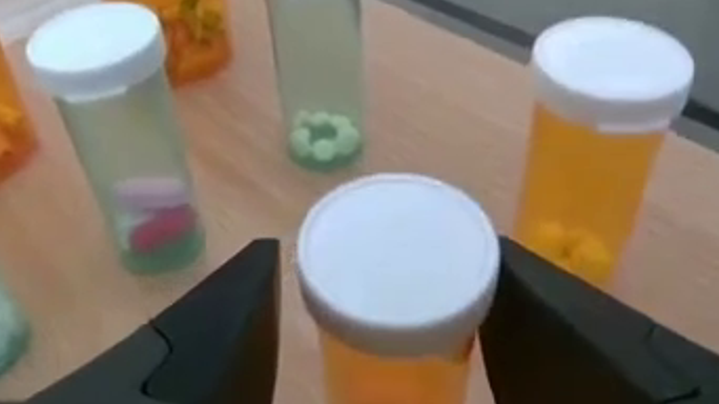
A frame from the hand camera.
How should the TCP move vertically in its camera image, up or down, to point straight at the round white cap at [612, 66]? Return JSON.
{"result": "up"}
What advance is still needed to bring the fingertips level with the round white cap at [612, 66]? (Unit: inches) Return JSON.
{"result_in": 0.7}
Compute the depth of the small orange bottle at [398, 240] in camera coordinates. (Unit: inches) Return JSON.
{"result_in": 3.5}
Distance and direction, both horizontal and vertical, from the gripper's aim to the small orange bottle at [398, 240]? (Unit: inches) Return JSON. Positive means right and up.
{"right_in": 0.0, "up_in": 0.5}
